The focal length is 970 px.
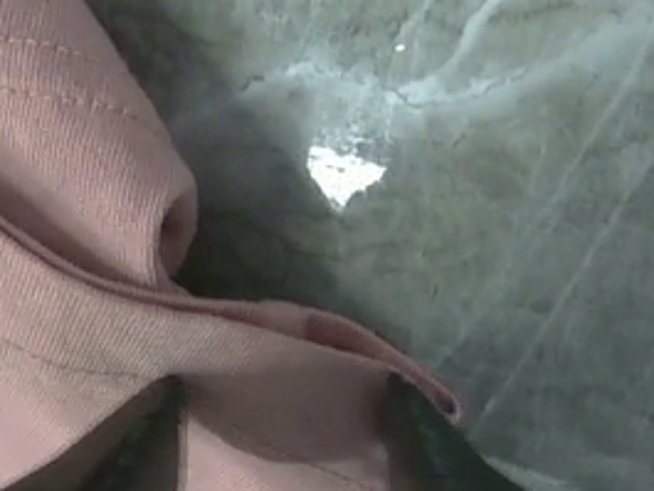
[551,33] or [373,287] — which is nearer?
[551,33]

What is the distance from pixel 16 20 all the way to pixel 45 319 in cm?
4.1

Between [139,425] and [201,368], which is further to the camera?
[201,368]

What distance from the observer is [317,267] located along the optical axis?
14.9cm

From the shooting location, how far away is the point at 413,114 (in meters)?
0.134

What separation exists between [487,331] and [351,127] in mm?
36

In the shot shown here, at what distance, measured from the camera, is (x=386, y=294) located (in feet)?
0.478

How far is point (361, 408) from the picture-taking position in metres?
0.145

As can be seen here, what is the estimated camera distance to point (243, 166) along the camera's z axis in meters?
0.147

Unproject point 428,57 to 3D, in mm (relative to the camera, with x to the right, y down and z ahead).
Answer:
(13, -25, 130)

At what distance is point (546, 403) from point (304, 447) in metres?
0.038

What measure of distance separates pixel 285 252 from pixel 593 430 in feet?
0.174

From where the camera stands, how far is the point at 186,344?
5.41 inches

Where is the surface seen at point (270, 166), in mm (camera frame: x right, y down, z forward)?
(-9, -12, 145)

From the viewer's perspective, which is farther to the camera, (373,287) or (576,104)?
(373,287)

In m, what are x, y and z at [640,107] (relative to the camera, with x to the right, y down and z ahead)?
(0.039, -0.017, 0.121)

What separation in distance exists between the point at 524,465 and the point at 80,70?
3.41 inches

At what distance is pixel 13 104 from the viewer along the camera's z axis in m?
0.129

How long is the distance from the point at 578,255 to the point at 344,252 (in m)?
0.035

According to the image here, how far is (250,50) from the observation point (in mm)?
140

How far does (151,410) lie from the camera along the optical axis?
125 mm
